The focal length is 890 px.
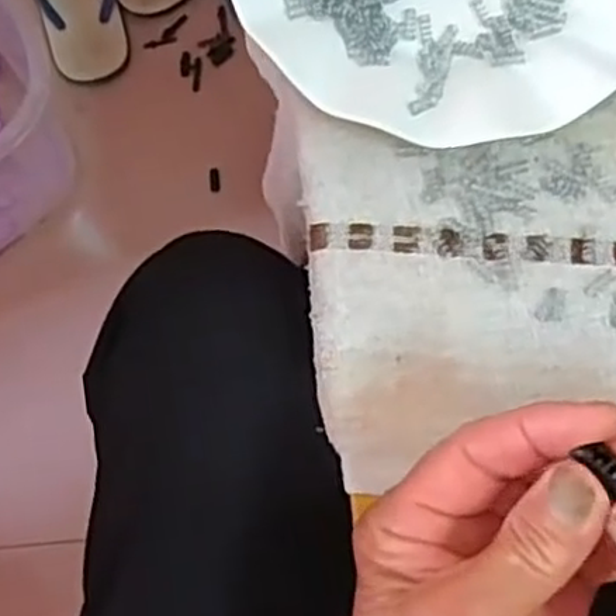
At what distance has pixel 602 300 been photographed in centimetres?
36.0

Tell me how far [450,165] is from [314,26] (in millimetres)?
80

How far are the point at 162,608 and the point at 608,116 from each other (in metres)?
0.28

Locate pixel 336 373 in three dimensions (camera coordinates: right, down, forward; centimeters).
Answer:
(1.1, 2.5, 35.6)

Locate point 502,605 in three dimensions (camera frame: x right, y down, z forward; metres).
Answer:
(0.054, 0.083, 0.264)

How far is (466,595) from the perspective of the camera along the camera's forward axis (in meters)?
0.27

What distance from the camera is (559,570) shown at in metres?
0.26

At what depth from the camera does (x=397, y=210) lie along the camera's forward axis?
0.36m

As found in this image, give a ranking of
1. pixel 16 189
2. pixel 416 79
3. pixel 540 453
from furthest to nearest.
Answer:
1. pixel 16 189
2. pixel 416 79
3. pixel 540 453

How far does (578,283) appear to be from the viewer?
1.182 ft

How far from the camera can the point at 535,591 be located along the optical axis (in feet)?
0.87

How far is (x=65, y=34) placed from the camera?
0.87m

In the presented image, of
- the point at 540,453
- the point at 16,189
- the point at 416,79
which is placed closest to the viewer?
the point at 540,453

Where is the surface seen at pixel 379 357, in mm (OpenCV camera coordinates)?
(27, 19, 354)

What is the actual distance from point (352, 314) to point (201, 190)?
0.54 metres

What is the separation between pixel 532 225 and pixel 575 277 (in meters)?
0.03

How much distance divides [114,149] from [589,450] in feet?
2.25

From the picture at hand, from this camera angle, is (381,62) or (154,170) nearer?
(381,62)

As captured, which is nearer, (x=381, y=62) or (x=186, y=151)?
(x=381, y=62)

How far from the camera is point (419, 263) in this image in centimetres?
36.0

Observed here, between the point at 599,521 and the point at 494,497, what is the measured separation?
0.03 meters

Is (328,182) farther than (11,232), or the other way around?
(11,232)

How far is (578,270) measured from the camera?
14.21 inches
